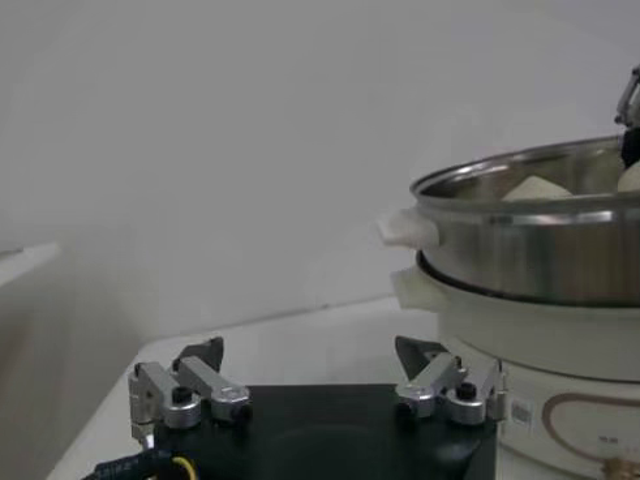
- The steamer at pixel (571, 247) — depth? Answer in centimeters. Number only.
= 28
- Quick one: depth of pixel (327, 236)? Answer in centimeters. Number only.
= 71
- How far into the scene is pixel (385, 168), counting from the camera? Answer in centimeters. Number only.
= 70
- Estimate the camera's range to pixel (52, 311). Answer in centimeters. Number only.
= 71
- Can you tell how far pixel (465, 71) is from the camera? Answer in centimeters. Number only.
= 67
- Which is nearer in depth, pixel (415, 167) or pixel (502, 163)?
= pixel (502, 163)
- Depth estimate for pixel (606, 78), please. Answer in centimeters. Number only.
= 68
